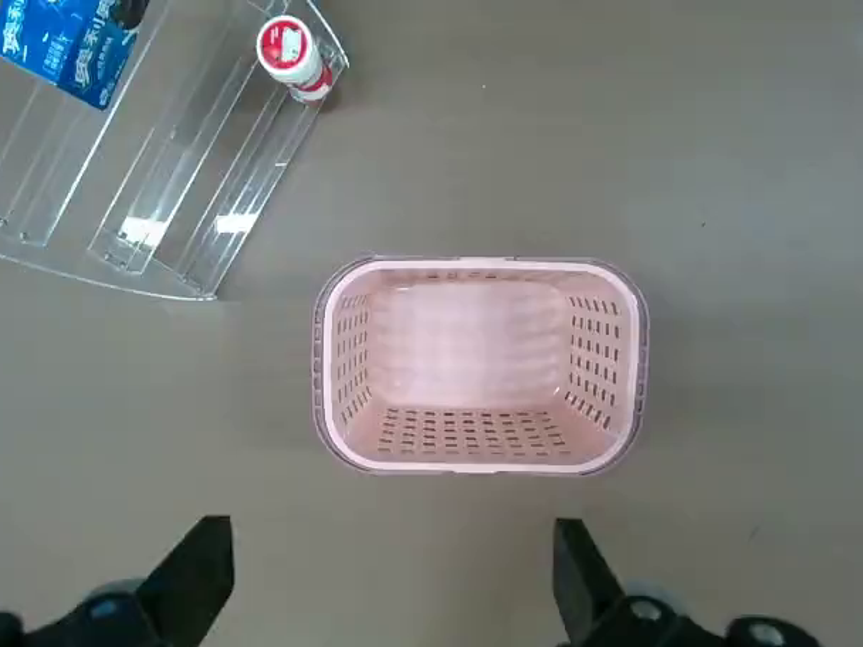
Operator: Is the gripper going to be short of the blue packet even after moving 40 centimeters in the direction it points? (Y/N)
Robot: N
Operator: distance left right from fingers to the blue packet? Measure in centimeters.
Robot: left by 24.1
Operator: wrist view, how much up or down to line the jaws with the blue packet? Measure in centimeters.
Robot: up by 23.3
